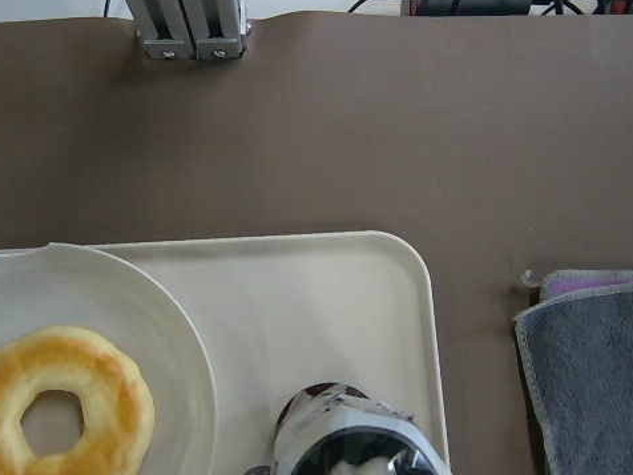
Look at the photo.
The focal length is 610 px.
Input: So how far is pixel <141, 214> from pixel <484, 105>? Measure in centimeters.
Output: 23.4 centimeters
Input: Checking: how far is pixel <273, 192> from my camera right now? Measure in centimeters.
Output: 39.2 centimeters
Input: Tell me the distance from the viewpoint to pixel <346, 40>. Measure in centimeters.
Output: 41.3 centimeters
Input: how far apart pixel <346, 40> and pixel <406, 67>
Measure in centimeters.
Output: 4.4 centimeters
